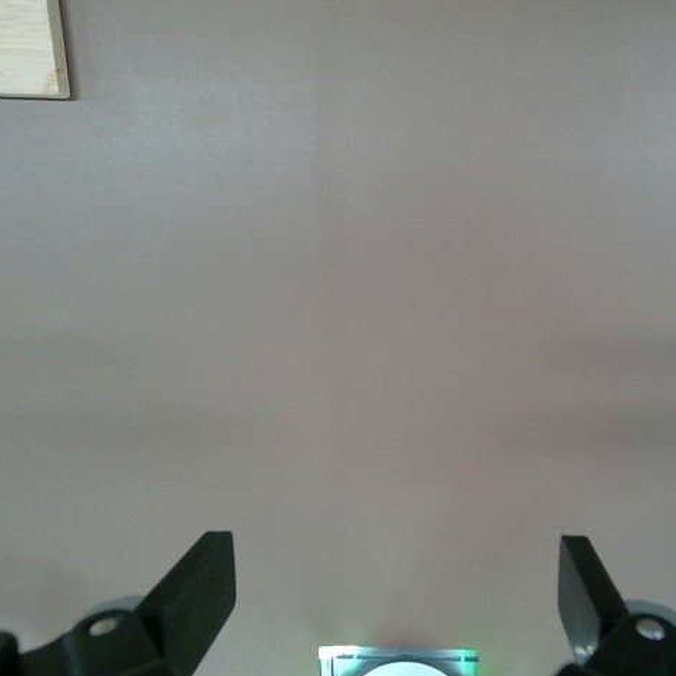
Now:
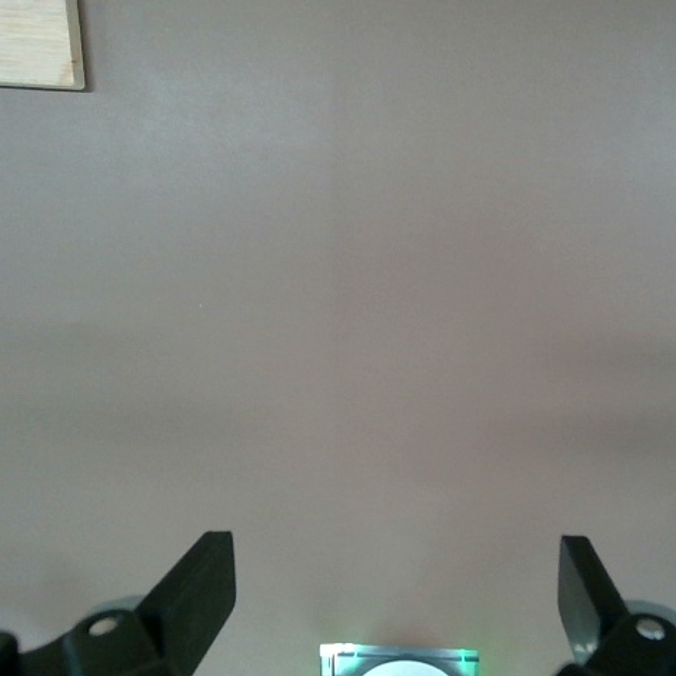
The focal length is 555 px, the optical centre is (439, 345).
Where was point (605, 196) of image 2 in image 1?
[591, 193]
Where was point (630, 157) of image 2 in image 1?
[616, 153]
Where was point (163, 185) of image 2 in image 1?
[150, 191]
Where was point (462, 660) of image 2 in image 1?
[461, 661]
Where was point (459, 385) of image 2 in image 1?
[450, 385]
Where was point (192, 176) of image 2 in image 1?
[178, 182]
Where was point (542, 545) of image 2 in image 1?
[542, 544]
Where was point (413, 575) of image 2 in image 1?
[410, 576]
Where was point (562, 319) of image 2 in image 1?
[552, 317]
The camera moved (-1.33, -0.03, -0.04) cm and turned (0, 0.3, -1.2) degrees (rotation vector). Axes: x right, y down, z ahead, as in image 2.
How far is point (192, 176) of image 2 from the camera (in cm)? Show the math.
Match in image 1: (178, 182)
Lens distortion: small
With the camera's turn undone = (178, 182) rotated by (0, -0.3, 1.2) degrees = (178, 176)
Shift in x = 178 − 192 = -14 px
Pixels from centre = 178 − 439 = -261 px
Depth = (focal length × move right − pixels from centre × move ahead) / shift = (555 × (-1.33) − (-261) × (-0.04)) / (-14) = (-738.15 − 10.44) / (-14) = -748.59 / (-14) = 53.5 cm
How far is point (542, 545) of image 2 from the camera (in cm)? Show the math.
Match in image 1: (542, 544)
Lens distortion: small
With the camera's turn undone = (542, 544) rotated by (0, -0.3, 1.2) degrees = (535, 546)
Shift in x = 535 − 542 = -7 px, too small to triangulate
Depth ≈ 64.4 cm
